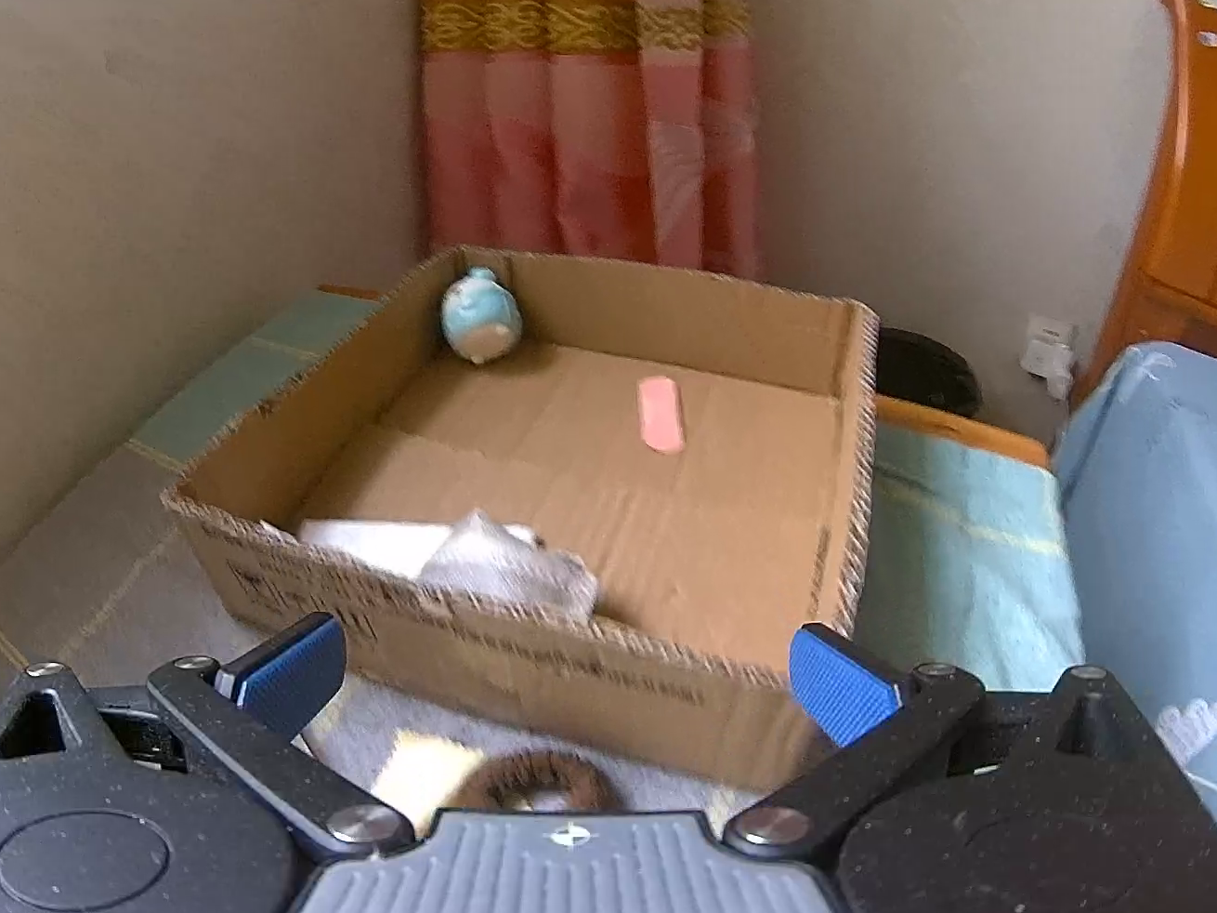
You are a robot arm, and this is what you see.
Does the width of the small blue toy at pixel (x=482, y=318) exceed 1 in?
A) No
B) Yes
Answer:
B)
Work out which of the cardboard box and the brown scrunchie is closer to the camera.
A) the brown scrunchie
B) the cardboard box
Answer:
A)
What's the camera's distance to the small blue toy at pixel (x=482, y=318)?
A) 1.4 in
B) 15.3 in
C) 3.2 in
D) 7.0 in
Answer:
B)
